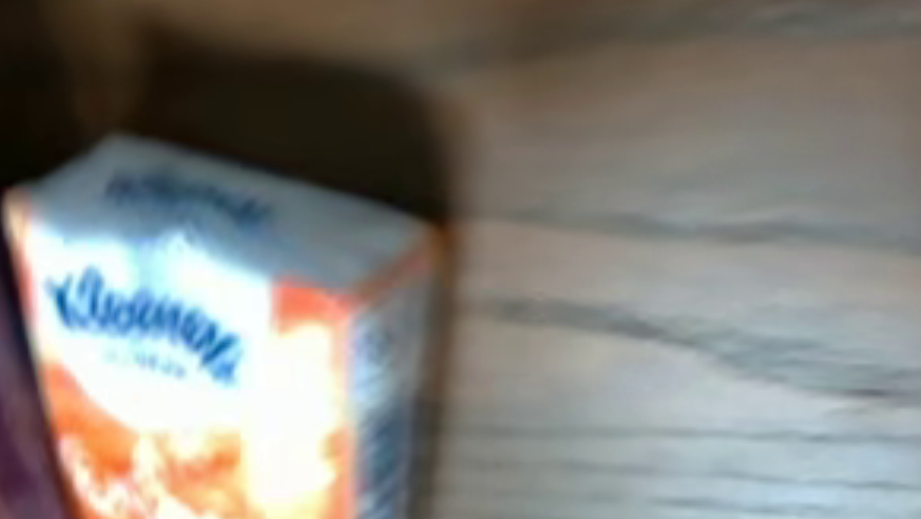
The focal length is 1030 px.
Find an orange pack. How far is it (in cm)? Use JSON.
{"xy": [223, 283], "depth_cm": 12.9}
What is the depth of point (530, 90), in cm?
13.0
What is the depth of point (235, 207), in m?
0.137
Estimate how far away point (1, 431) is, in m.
0.146
